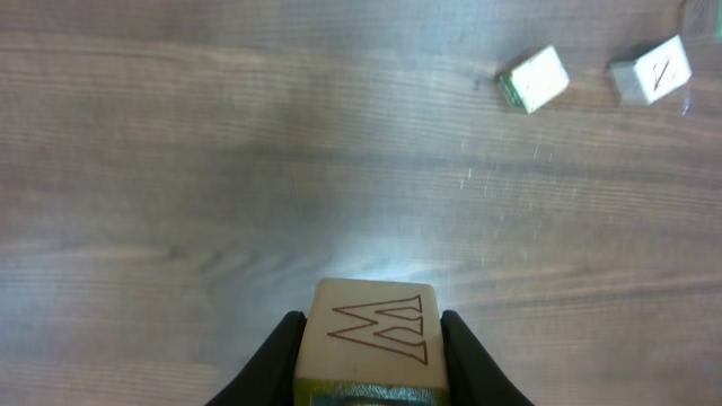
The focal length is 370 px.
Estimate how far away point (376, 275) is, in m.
0.320
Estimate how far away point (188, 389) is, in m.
0.351
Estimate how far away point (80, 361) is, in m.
0.341
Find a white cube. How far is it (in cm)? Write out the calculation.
Pixel: (648, 77)
Edges: (644, 55), (662, 96)
Apparent size = sqrt((662 - 644)^2 + (96 - 55)^2) = 45 px
True size ≈ 3.2 cm
Depth = focal length * true size / apparent size = 370 * 3.2 / 45 = 26.3 cm
